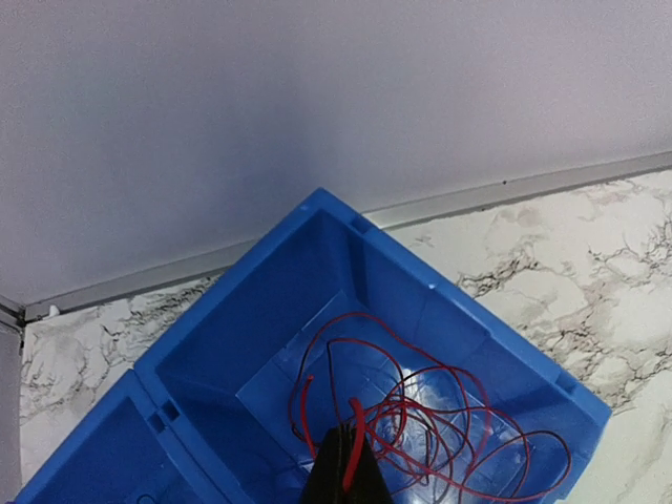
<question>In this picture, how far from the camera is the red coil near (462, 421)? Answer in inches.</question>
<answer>9.1 in.</answer>
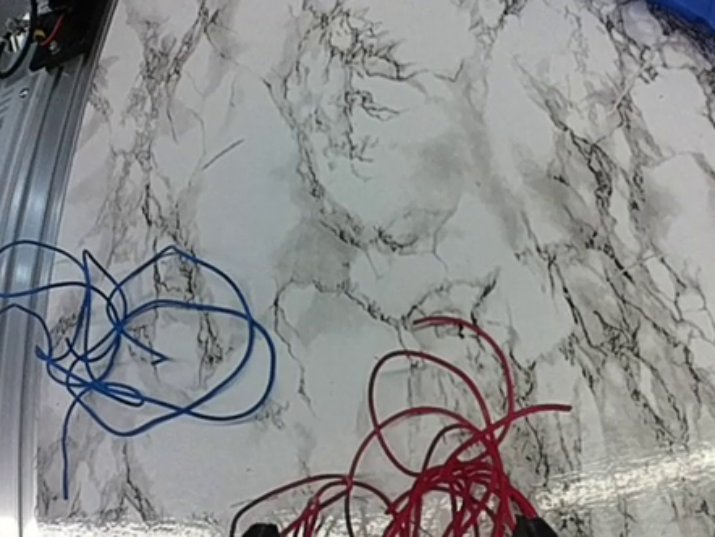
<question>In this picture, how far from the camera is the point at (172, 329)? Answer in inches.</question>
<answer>10.5 in.</answer>
